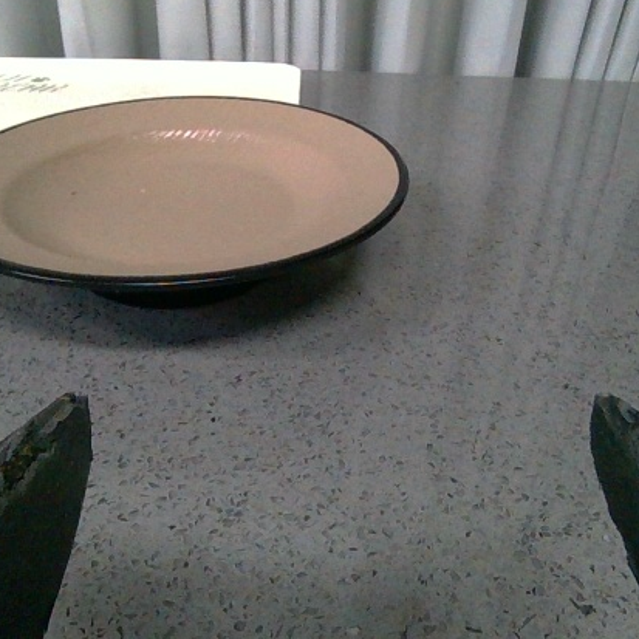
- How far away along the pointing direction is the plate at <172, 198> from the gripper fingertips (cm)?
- Close to 24.1 cm.
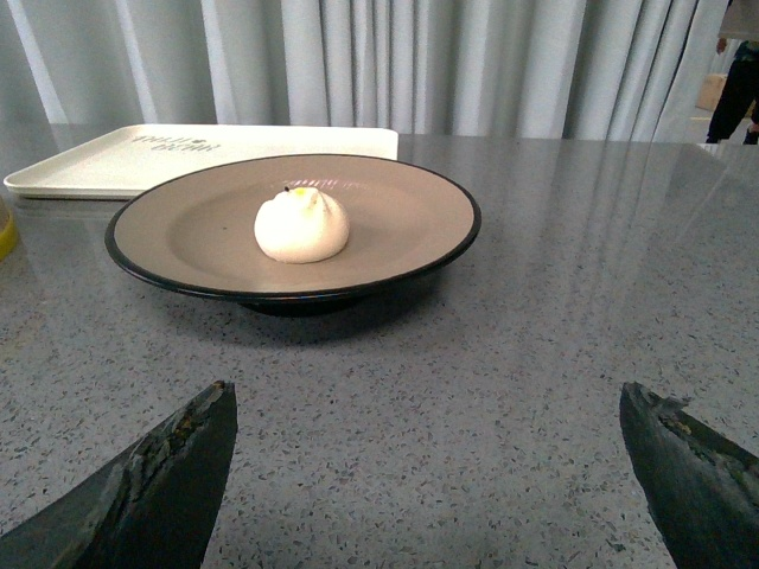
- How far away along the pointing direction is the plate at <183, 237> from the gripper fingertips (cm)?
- Close to 20.2 cm.
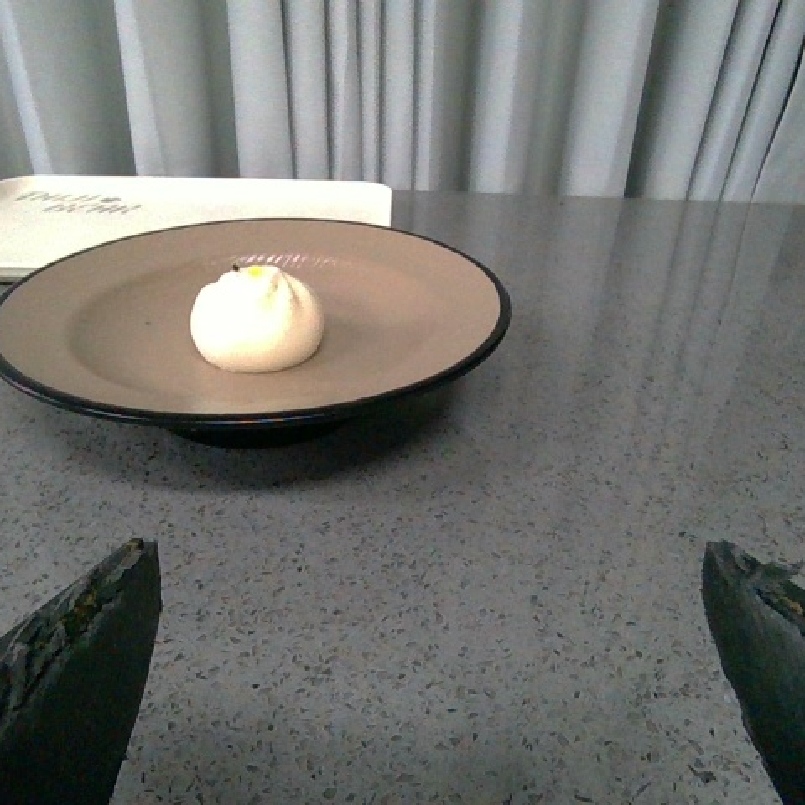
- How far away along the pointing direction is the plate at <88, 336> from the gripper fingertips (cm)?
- Close to 20.2 cm.
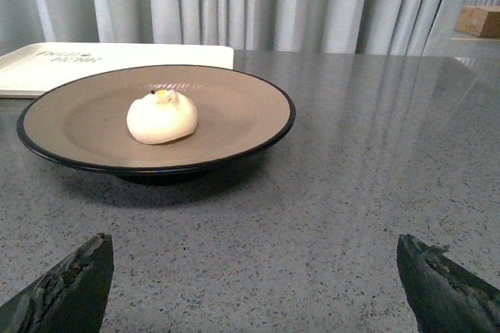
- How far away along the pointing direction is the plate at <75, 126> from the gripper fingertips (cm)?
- Close to 20.4 cm.
